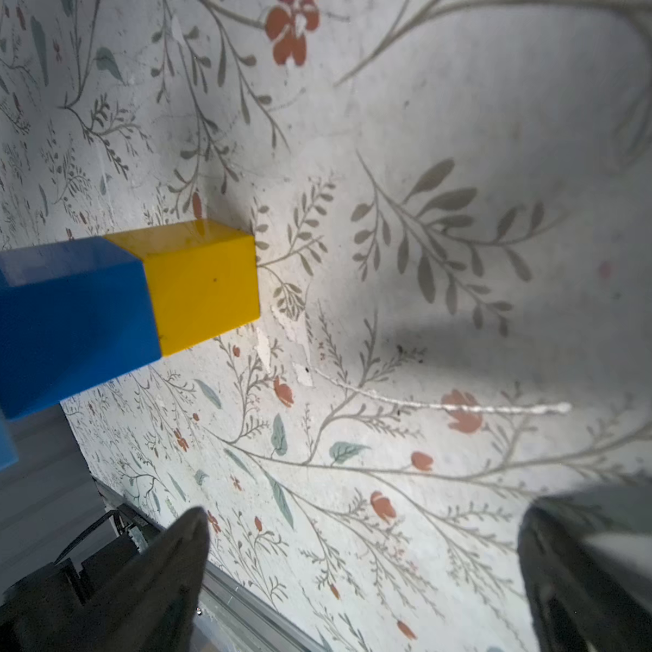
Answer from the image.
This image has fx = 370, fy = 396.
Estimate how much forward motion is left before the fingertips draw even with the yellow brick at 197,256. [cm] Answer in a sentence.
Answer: Counting only the direction the gripper points, the yellow brick at 197,256 is ahead of the jaw tips by 5.2 cm.
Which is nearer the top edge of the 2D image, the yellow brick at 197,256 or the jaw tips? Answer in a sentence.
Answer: The yellow brick at 197,256 is closer to the top edge than the jaw tips.
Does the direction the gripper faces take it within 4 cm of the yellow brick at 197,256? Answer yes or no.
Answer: No
